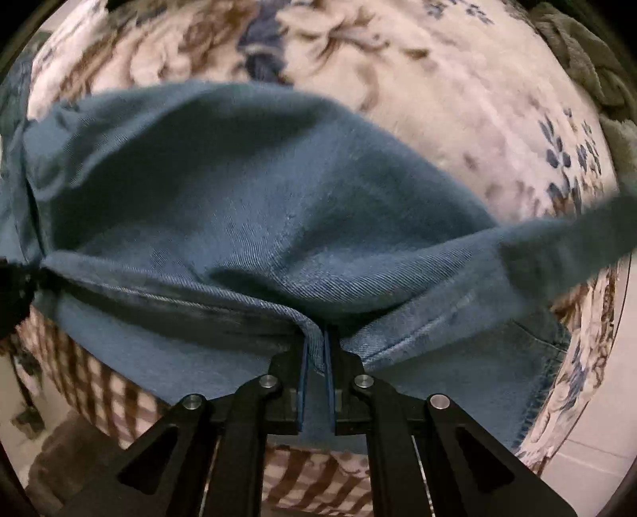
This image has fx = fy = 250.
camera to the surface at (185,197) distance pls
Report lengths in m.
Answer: 0.104 meters.
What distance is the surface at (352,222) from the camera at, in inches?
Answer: 3.9 inches.
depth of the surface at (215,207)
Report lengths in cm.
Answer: 10.3 centimeters.
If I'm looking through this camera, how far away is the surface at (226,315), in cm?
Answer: 10.0 centimeters.
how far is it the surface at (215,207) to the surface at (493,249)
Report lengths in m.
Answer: 0.130 meters.
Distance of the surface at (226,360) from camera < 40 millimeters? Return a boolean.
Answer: False
